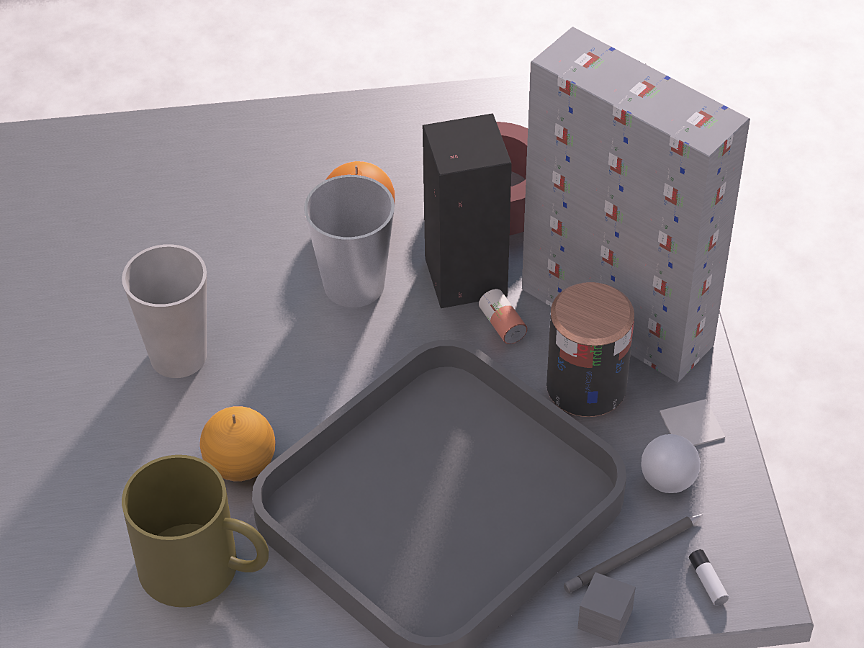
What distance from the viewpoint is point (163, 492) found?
5.276 feet

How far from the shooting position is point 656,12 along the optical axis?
10.931 feet

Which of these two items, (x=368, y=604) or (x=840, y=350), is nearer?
(x=368, y=604)

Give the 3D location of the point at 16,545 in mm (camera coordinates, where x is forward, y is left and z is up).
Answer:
(1643, 362, -193)

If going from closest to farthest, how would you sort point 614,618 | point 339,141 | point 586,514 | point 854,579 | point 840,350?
point 614,618
point 586,514
point 339,141
point 854,579
point 840,350

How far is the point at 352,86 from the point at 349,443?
1.593 m

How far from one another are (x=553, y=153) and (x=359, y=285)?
243 millimetres

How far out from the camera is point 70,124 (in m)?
1.990

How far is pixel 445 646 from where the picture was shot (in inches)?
60.55

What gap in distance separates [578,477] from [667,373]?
146mm

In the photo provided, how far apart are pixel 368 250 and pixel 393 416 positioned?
0.156 meters

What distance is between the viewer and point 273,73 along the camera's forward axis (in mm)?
3239

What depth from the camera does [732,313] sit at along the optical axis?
287.2 centimetres

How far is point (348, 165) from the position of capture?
6.081 ft

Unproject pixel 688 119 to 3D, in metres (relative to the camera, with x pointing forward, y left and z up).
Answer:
(1.559, -0.212, 0.169)

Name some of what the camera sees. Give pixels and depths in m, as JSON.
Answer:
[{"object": "tray", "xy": [439, 498], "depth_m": 1.667}, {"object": "pen", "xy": [631, 553], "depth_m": 1.620}]

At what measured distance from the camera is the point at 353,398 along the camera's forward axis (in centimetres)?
170.2

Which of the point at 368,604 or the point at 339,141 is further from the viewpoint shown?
the point at 339,141
